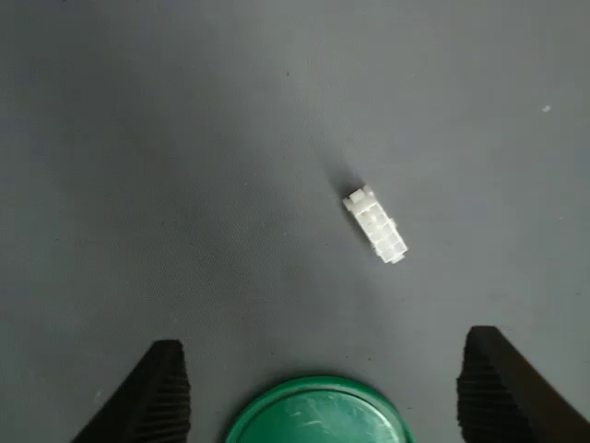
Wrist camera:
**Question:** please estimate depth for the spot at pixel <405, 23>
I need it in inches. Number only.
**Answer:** 8

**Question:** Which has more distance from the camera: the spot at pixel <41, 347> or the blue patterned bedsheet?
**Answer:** Not in view.

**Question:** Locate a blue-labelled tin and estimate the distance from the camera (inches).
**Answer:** No blue-labelled tin visible.

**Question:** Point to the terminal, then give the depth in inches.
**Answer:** <374, 225>, 8 in

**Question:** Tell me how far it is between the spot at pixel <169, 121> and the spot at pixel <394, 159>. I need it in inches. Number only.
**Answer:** 3

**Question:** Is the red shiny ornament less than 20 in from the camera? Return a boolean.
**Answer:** Not visible.

